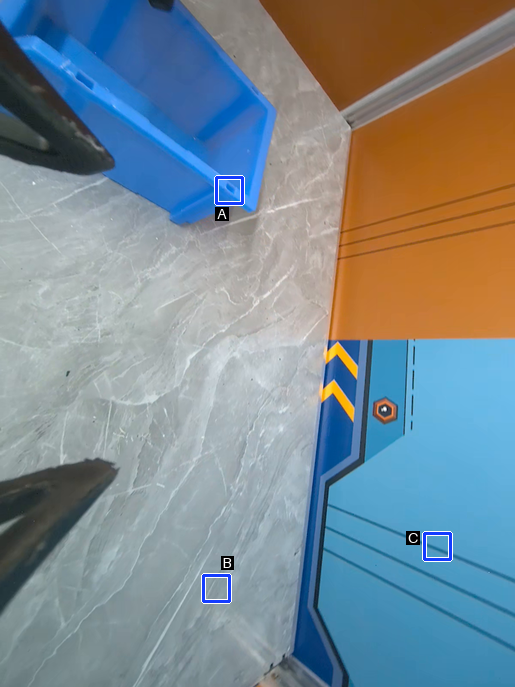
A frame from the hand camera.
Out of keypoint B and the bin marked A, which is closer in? It's the bin marked A.
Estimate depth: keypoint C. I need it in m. I'd estimate 0.456 meters.
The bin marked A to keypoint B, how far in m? It's about 0.513 meters.
